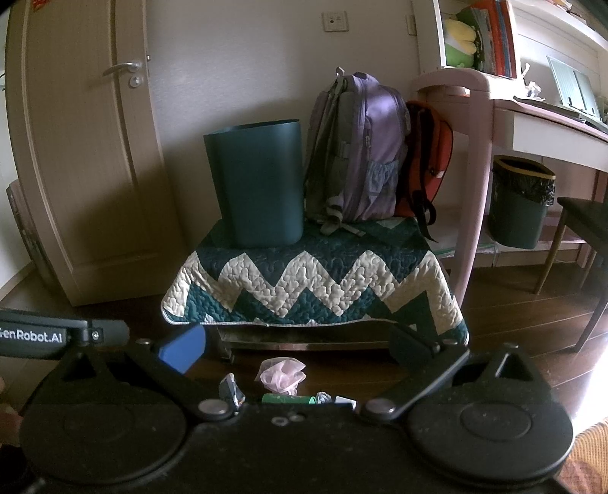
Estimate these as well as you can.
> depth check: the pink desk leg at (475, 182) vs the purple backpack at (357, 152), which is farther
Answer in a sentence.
Of the two, the pink desk leg at (475, 182) and the purple backpack at (357, 152), the farther is the purple backpack.
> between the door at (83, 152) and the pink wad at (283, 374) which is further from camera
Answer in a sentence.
Of the door at (83, 152) and the pink wad at (283, 374), the one farther from the camera is the door.
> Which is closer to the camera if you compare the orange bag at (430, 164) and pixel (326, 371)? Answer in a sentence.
For the orange bag at (430, 164) versus pixel (326, 371), closer to the camera is the orange bag at (430, 164).
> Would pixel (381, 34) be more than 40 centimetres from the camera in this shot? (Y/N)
Y
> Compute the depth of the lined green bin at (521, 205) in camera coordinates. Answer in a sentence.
The lined green bin at (521, 205) is at a depth of 69.9 centimetres.
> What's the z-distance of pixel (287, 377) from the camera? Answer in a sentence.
Relative to the camera, pixel (287, 377) sits at a depth of 68.6 centimetres.
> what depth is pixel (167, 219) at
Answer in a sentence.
The image puts pixel (167, 219) at a depth of 101.8 centimetres.
